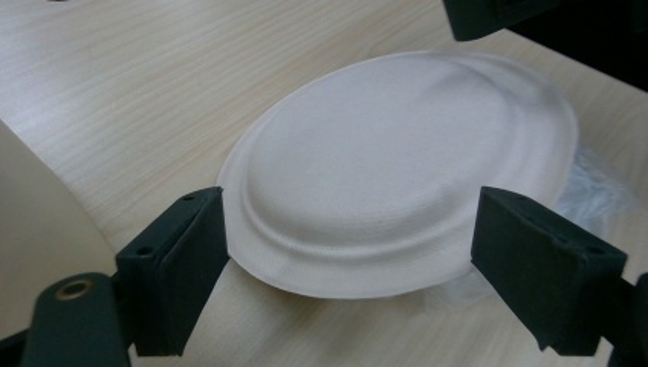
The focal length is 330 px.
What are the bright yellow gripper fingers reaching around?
The gripper fingers are dark, nearly black, rather than bright yellow, and they are on either side of a pale dish.

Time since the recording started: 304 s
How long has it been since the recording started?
It has been 304 seconds since the recording started.

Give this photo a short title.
Gripper over an upturned plate

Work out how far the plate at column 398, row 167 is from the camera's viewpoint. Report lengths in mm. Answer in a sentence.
The plate at column 398, row 167 has a depth from the camera of 152 millimetres.

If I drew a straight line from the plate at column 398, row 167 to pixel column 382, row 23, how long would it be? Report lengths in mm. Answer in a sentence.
Going straight from the plate at column 398, row 167 to pixel column 382, row 23 covers 209 millimetres.

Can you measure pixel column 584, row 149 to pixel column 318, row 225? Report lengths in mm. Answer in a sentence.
Measured in 3D, the distance from pixel column 584, row 149 to pixel column 318, row 225 is 200 millimetres.

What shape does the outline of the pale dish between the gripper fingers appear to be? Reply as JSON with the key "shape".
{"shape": "oval"}

